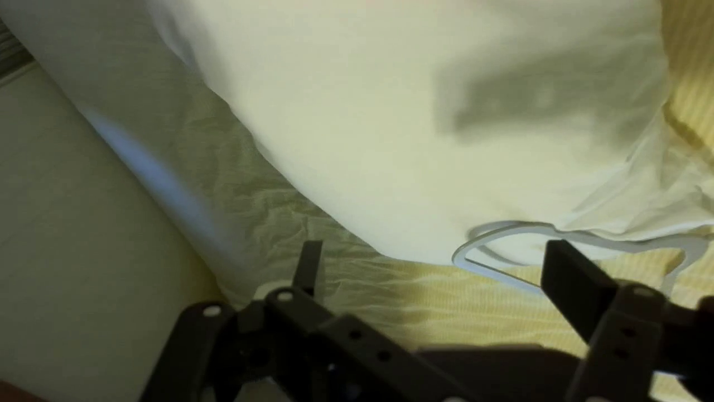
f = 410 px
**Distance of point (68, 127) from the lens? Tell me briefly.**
Point (68, 127) is at a depth of 1070 mm.

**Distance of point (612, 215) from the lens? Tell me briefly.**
Point (612, 215) is at a depth of 306 mm.

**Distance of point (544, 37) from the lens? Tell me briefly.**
Point (544, 37) is at a depth of 214 mm.

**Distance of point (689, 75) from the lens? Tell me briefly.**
Point (689, 75) is at a depth of 318 mm.

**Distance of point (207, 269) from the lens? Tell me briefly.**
Point (207, 269) is at a depth of 1503 mm.

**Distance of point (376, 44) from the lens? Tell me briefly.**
Point (376, 44) is at a depth of 240 mm.

